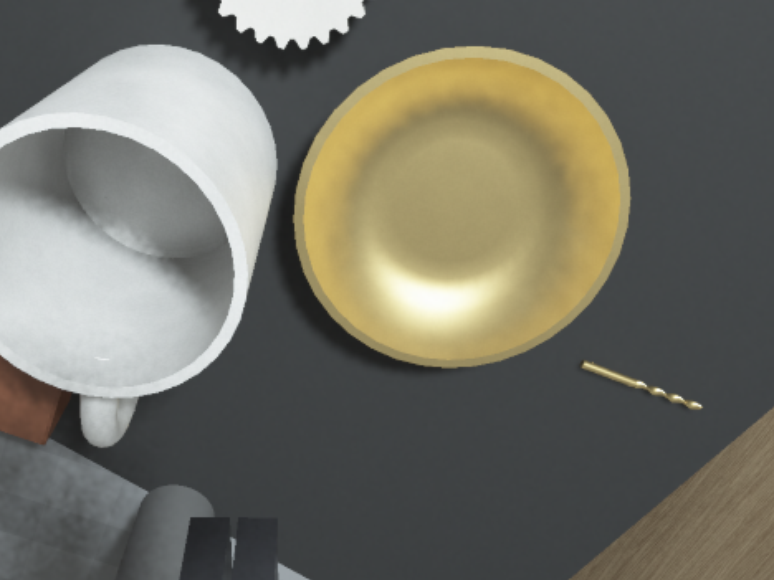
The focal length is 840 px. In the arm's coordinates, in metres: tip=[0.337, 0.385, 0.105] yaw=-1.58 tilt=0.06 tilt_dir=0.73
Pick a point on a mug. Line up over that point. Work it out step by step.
Mug: pixel (114, 228)
Spot straight below the gripper: (298, 192)
Offset right in the image ≈ -0.061 m
Offset up in the image ≈ -0.021 m
Image right, in the arm's axes = (cos(yaw), sin(yaw)) = (cos(-1.58), sin(-1.58)) = (-0.009, -1.000)
Image up, in the arm's axes = (-sin(yaw), cos(yaw)) = (1.000, -0.009)
Move = offset right × image right + offset up × image up = -0.061 × (-0.009, -1.000) + (-0.021) × (1.000, -0.009) = (-0.020, 0.061) m
Goal = tip + move = (0.337, 0.385) + (-0.020, 0.061) = (0.317, 0.446) m
Distance to move = √((-0.020)² + 0.061²) = 0.064 m
Lined up before moving (within 0.02 m)? 0.064 ≥ 0.02, so no
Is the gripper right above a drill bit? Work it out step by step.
Drill bit: pixel (635, 384)
Spot straight below the gripper: (298, 192)
Offset right in the image ≈ 0.122 m
Offset up in the image ≈ -0.075 m
Image right, in the arm's axes = (cos(yaw), sin(yaw)) = (cos(-1.58), sin(-1.58)) = (-0.009, -1.000)
Image up, in the arm's axes = (-sin(yaw), cos(yaw)) = (1.000, -0.009)
Move = offset right × image right + offset up × image up = 0.122 × (-0.009, -1.000) + (-0.075) × (1.000, -0.009) = (-0.076, -0.121) m
Goal = tip + move = (0.337, 0.385) + (-0.076, -0.121) = (0.261, 0.264) m
Distance to move = √((-0.076)² + (-0.121)²) = 0.143 m
Lined up (within 0.02 m)? 0.143 ≥ 0.02, so no
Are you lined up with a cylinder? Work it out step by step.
Cylinder: pixel (151, 575)
Spot straight below the gripper: (298, 192)
Offset right in the image ≈ -0.049 m
Offset up in the image ≈ -0.129 m
Image right, in the arm's axes = (cos(yaw), sin(yaw)) = (cos(-1.58), sin(-1.58)) = (-0.009, -1.000)
Image up, in the arm's axes = (-sin(yaw), cos(yaw)) = (1.000, -0.009)
Move = offset right × image right + offset up × image up = -0.049 × (-0.009, -1.000) + (-0.129) × (1.000, -0.009) = (-0.129, 0.050) m
Goal = tip + move = (0.337, 0.385) + (-0.129, 0.050) = (0.208, 0.435) m
Distance to move = √((-0.129)² + 0.050²) = 0.138 m
Lined up (within 0.02 m)? 0.138 ≥ 0.02, so no
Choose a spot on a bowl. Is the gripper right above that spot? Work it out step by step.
Bowl: pixel (462, 207)
Spot straight below the gripper: (298, 192)
Offset right in the image ≈ 0.052 m
Offset up in the image ≈ -0.010 m
Image right, in the arm's axes = (cos(yaw), sin(yaw)) = (cos(-1.58), sin(-1.58)) = (-0.009, -1.000)
Image up, in the arm's axes = (-sin(yaw), cos(yaw)) = (1.000, -0.009)
Move = offset right × image right + offset up × image up = 0.052 × (-0.009, -1.000) + (-0.010) × (1.000, -0.009) = (-0.010, -0.052) m
Goal = tip + move = (0.337, 0.385) + (-0.010, -0.052) = (0.327, 0.333) m
Distance to move = √((-0.010)² + (-0.052)²) = 0.053 m
Lined up (within 0.02 m)? 0.053 ≥ 0.02, so no
